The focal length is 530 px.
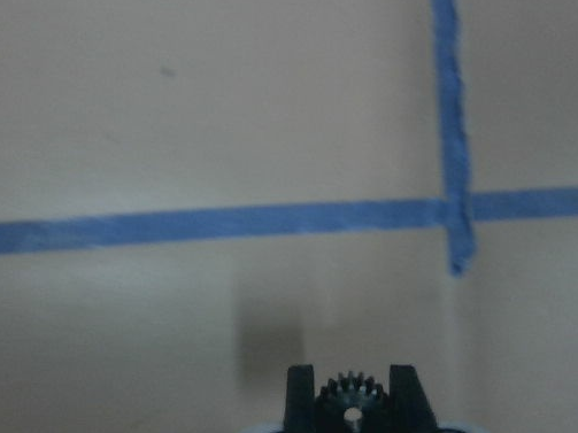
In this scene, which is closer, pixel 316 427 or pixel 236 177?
pixel 316 427

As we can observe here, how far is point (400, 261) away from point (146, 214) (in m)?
0.086

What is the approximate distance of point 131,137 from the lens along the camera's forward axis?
0.174m

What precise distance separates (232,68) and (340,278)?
78mm

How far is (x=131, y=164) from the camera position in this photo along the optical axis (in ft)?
0.571

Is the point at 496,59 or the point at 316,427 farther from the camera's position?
the point at 496,59

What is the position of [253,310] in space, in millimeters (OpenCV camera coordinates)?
(-12, 31, 179)

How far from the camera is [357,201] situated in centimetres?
17.8

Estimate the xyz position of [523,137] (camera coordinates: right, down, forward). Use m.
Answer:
(0.080, -0.027, 0.179)

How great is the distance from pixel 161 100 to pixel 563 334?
159 millimetres

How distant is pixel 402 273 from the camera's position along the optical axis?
180mm

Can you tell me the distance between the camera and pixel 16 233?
174 mm

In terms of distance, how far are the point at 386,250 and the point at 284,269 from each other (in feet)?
0.115

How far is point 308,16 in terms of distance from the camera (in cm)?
17.4

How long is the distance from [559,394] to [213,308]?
125 millimetres

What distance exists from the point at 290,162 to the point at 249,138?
15 mm

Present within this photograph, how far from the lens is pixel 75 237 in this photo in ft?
0.573

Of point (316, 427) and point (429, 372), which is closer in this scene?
point (316, 427)

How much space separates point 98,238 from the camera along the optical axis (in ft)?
0.574

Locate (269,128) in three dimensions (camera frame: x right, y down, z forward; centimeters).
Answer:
(-0.6, -2.9, 17.5)

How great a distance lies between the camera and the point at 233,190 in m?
0.176
